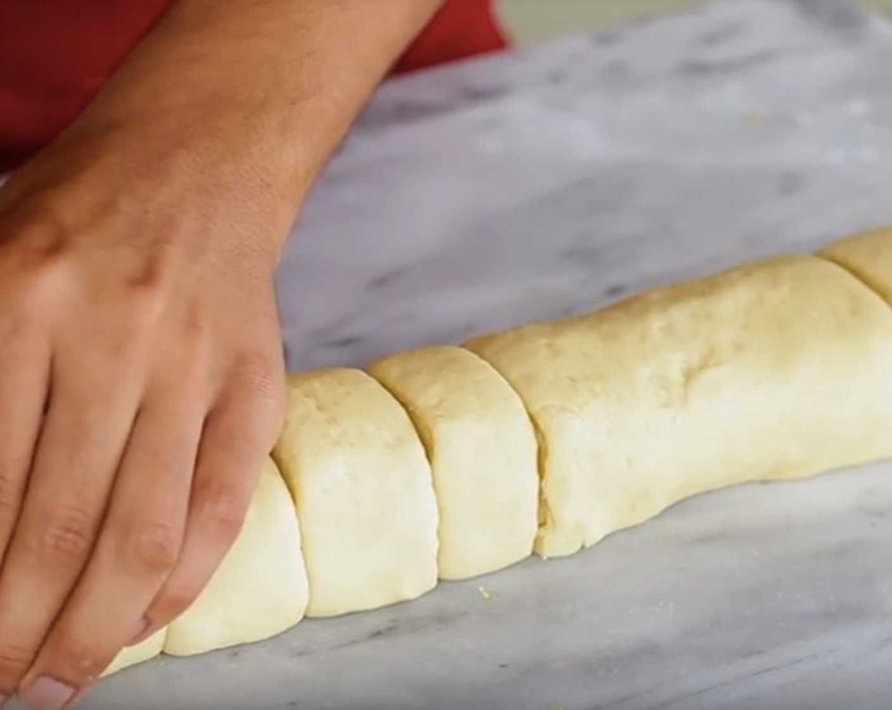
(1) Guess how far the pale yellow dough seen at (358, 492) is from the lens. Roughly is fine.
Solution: 0.60m
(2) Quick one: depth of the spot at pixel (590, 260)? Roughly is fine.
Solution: 0.73m
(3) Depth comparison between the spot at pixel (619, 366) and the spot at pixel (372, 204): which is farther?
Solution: the spot at pixel (372, 204)
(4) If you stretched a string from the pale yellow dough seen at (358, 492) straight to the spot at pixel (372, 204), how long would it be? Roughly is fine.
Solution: 0.18m
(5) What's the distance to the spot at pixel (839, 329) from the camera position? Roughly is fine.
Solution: 0.65m
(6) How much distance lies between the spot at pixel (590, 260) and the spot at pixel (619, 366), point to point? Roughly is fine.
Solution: 0.10m
